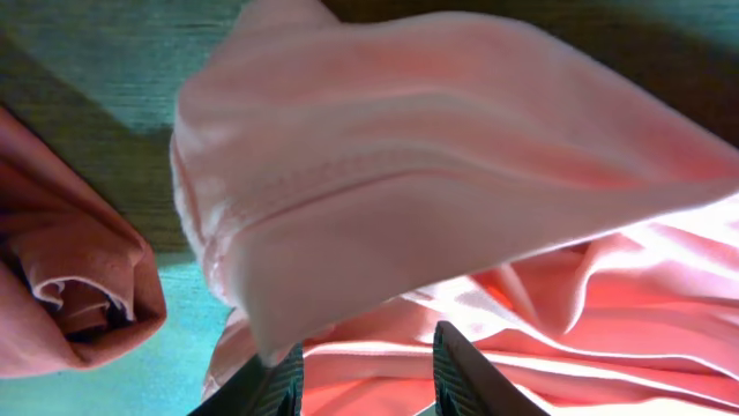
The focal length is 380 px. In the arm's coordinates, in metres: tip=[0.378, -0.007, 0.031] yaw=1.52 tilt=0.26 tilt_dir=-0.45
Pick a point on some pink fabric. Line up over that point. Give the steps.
Pink fabric: pixel (439, 162)
Spot straight below the gripper: (380, 234)
Error right in the picture ≈ 0.012 m
Error up in the picture ≈ 0.048 m
Picture right, in the arm's axes = (cos(yaw), sin(yaw)) = (cos(1.52), sin(1.52)) = (0.051, 0.999)
Picture up, in the arm's axes = (-sin(yaw), cos(yaw)) = (-0.999, 0.051)
Move = error right · picture right + error up · picture up = 0.012 · (0.051, 0.999) + 0.048 · (-0.999, 0.051) = (-0.047, 0.014) m
Target = tip + move = (0.378, -0.007) + (-0.047, 0.014) = (0.331, 0.007) m
Length of the move = √((-0.047)² + 0.014²) = 0.049 m
Lined up before moving (within 0.02 m)? 0.049 ≥ 0.02, so no
